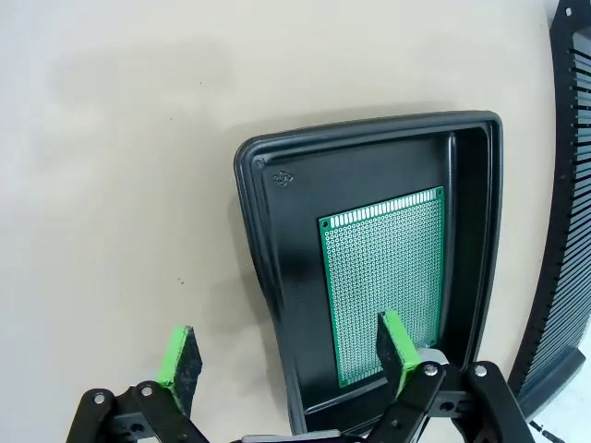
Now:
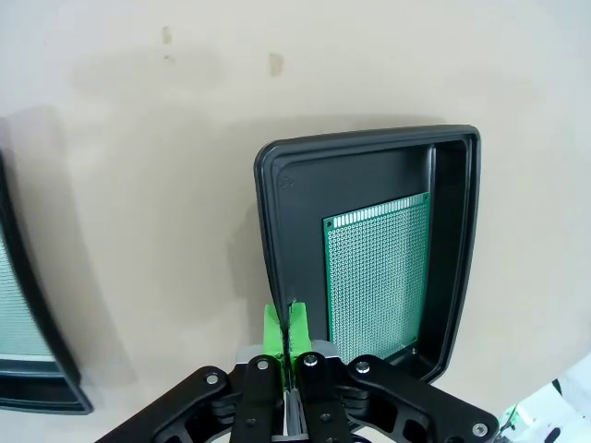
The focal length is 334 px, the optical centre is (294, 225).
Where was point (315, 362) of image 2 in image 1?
on the gripper
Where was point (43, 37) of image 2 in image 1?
out of view
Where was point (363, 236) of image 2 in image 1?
moved
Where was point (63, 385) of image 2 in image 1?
out of view
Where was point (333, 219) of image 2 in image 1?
moved
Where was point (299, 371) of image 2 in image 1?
on the gripper
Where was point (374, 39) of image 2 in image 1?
out of view
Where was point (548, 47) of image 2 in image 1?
[117, 109]
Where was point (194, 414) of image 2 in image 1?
on the gripper
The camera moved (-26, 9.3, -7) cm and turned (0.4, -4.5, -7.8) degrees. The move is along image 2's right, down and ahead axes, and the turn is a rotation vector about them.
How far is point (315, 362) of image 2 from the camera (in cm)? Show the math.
In image 1: it moves with the camera, so can't triangulate
Depth ≈ 10.7 cm
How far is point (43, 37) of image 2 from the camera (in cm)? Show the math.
In image 1: out of view, so can't triangulate
Depth ≈ 11.8 cm
